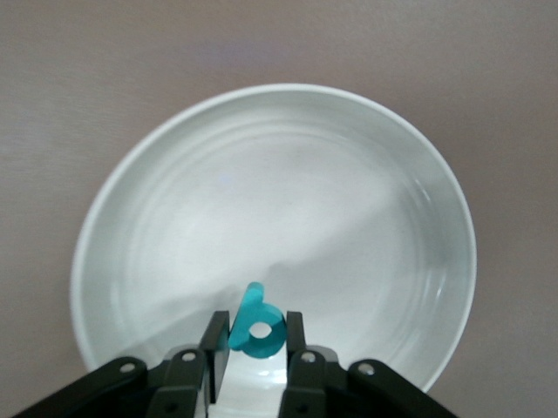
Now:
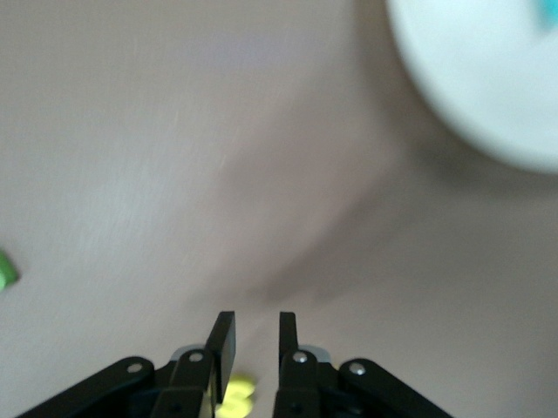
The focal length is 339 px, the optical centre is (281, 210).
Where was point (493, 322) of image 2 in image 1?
out of view
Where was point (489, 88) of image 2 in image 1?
hidden
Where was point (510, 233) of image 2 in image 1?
out of view
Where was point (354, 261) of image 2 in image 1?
out of view
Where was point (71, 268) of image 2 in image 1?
out of view
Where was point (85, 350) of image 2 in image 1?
out of view
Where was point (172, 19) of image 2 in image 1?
out of view
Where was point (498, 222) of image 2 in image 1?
out of view
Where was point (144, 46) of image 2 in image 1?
out of view
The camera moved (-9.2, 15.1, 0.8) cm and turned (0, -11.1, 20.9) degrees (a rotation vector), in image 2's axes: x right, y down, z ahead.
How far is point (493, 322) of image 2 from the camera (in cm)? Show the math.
Match in image 1: out of view, so can't triangulate
Depth by eye ≈ 20.3 cm
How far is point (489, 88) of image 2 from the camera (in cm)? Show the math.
Match in image 1: hidden, so can't triangulate
Depth by eye ≈ 17.7 cm
